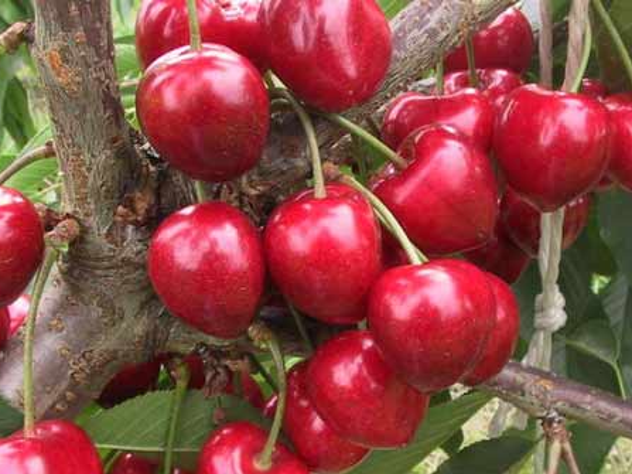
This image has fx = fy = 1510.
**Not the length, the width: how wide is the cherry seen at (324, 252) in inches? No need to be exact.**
1in

